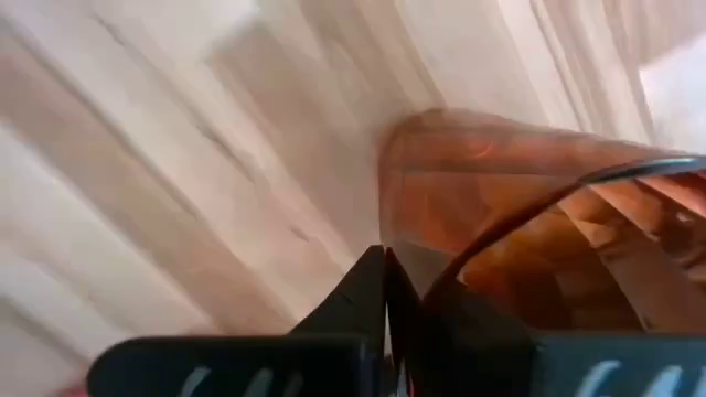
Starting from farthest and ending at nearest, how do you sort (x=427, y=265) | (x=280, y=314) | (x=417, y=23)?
(x=280, y=314) > (x=417, y=23) > (x=427, y=265)

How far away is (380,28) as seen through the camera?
155 millimetres

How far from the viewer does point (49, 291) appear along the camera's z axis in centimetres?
20.9

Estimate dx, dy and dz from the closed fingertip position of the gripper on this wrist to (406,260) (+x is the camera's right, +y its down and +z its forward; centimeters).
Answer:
(0.1, -0.3, -1.7)

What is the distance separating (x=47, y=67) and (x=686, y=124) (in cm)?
30.4

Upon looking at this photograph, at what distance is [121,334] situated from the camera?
22.3cm

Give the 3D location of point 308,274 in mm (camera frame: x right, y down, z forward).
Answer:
(-30, 44, 208)

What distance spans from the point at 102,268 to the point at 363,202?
0.155 metres

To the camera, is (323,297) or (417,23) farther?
(323,297)

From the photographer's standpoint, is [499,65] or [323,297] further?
[323,297]

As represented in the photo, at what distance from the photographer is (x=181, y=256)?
0.200 meters

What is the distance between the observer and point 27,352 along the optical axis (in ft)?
0.746

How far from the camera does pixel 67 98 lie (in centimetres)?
16.3

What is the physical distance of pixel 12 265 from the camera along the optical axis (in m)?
0.200

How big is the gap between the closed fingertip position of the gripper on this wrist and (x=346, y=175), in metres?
0.082

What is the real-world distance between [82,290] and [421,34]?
0.235 m

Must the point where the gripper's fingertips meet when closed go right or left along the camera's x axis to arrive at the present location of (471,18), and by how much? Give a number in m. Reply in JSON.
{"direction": "right", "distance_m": 0.038}

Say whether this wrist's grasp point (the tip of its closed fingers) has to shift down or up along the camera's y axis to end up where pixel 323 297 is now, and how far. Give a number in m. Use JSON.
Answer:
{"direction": "down", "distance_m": 0.041}

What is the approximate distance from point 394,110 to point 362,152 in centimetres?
2.6

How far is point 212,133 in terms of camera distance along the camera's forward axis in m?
0.172

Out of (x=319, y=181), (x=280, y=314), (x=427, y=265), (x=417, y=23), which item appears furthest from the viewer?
(x=280, y=314)

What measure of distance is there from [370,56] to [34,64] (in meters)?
0.149

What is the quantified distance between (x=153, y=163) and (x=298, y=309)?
11.5 centimetres

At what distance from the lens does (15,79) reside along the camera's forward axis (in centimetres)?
15.9

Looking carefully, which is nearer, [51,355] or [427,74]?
[427,74]

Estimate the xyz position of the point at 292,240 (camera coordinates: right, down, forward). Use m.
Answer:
(-0.037, 0.023, 0.198)

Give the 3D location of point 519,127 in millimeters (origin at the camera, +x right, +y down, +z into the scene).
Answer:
(78, -35, 175)
